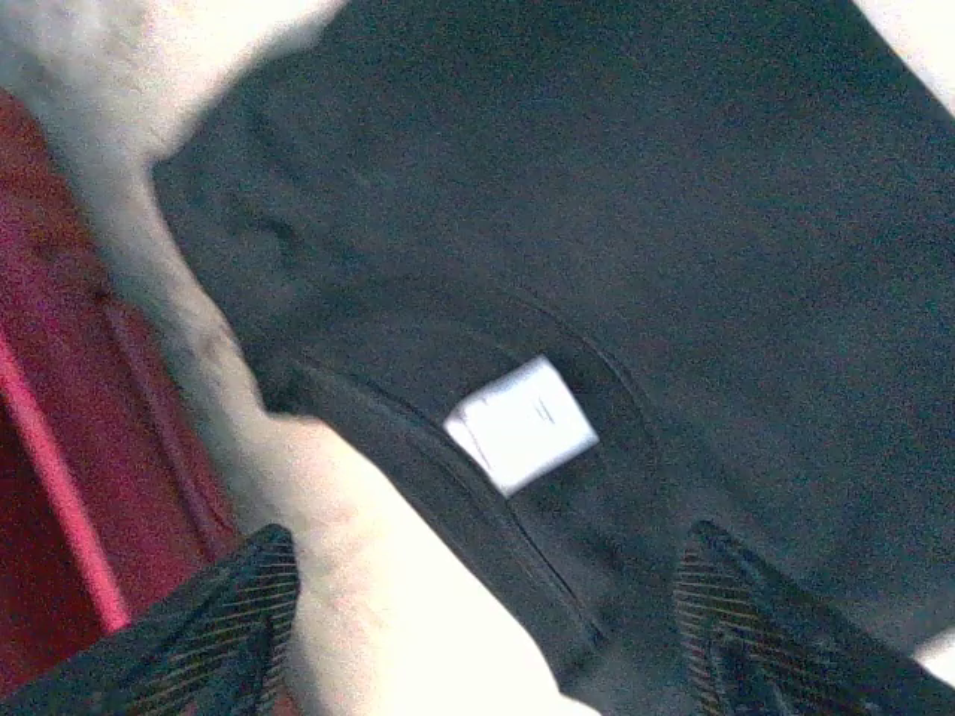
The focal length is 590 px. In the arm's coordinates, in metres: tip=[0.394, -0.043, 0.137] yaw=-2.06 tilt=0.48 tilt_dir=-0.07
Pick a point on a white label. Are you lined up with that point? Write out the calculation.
White label: at (523, 425)
Spot straight below the gripper: (558, 425)
Gap right in the image ≈ -0.013 m
Gap up in the image ≈ -0.001 m
Image right, in the arm's axes = (cos(yaw), sin(yaw)) = (cos(-2.06), sin(-2.06)) = (-0.470, -0.883)
Image up, in the arm's axes = (-sin(yaw), cos(yaw)) = (0.883, -0.470)
Move = gap right × image right + gap up × image up = -0.013 × (-0.470, -0.883) + (-0.001) × (0.883, -0.470) = (0.005, 0.012) m
Target = tip + move = (0.394, -0.043) + (0.005, 0.012) = (0.399, -0.031) m
Distance to move = √(0.005² + 0.012²) = 0.013 m
Lined up (within 0.02 m)? 0.013 < 0.02, so yes
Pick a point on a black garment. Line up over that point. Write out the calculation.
Black garment: at (684, 200)
Spot straight below the gripper: (558, 425)
Gap right in the image ≈ 0.045 m
Gap up in the image ≈ 0.081 m
Image right, in the arm's axes = (cos(yaw), sin(yaw)) = (cos(-2.06), sin(-2.06)) = (-0.470, -0.883)
Image up, in the arm's axes = (-sin(yaw), cos(yaw)) = (0.883, -0.470)
Move = gap right × image right + gap up × image up = 0.045 × (-0.470, -0.883) + 0.081 × (0.883, -0.470) = (0.050, -0.078) m
Target = tip + move = (0.394, -0.043) + (0.050, -0.078) = (0.444, -0.121) m
Distance to move = √(0.050² + (-0.078)²) = 0.093 m
Lined up before moving (within 0.02 m)? 0.093 ≥ 0.02, so no
